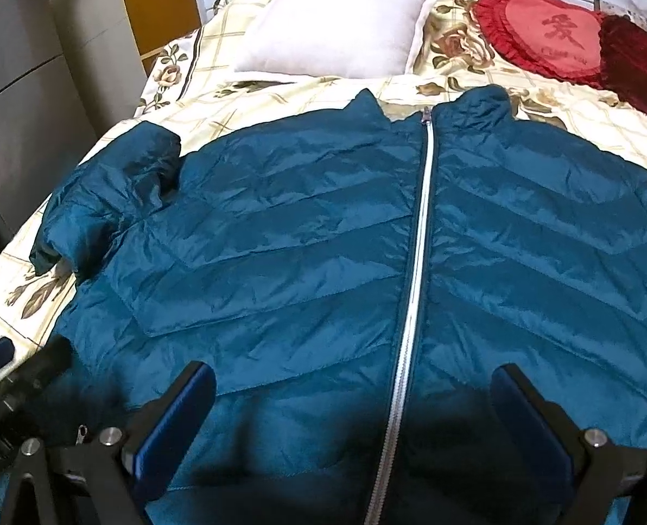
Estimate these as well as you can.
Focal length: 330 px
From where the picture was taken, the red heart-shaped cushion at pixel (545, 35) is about 23.1 inches away.
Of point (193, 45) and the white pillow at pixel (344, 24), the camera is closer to the white pillow at pixel (344, 24).
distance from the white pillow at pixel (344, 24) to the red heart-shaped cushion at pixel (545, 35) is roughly 22.3 inches
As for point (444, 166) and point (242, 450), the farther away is point (444, 166).
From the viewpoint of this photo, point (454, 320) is 6.5 inches away.
